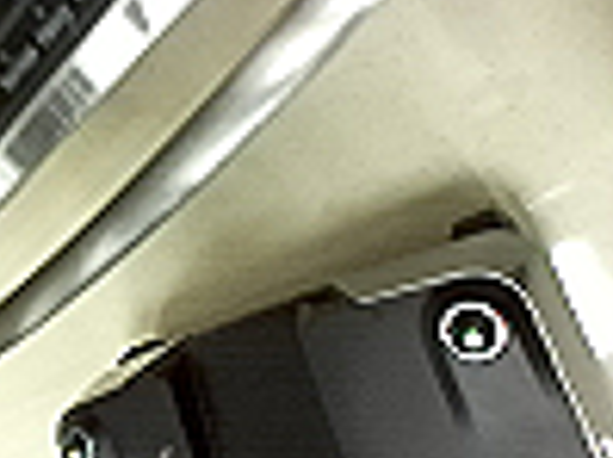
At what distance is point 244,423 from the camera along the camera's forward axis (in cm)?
66.9

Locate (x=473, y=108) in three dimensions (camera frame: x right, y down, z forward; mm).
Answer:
(220, -160, 768)

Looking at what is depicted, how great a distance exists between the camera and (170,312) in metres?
0.98

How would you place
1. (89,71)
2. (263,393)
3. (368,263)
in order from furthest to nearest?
(368,263)
(263,393)
(89,71)

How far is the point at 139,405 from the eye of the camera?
27.38 inches

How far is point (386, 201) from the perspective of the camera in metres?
0.82

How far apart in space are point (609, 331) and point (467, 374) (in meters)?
0.32

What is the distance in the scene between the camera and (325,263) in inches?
34.14

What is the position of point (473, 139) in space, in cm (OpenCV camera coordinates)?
(22.1, -12.0, 77.3)

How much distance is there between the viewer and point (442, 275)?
53.9 centimetres

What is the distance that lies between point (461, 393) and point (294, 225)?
16.36 inches

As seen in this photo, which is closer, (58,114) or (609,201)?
(58,114)

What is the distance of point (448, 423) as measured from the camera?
1.752ft

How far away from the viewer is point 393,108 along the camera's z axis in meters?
0.80

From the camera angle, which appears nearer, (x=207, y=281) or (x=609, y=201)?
(x=609, y=201)

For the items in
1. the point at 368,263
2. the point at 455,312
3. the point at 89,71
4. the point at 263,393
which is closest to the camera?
the point at 89,71

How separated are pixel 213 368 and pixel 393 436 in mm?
251

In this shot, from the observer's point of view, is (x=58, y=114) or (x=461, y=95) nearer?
(x=58, y=114)

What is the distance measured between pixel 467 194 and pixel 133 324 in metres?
0.63

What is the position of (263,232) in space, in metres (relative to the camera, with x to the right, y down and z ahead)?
(-0.070, 0.005, 0.895)

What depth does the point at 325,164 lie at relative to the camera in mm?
846

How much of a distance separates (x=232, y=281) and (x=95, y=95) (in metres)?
0.75

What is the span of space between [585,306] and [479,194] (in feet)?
0.63
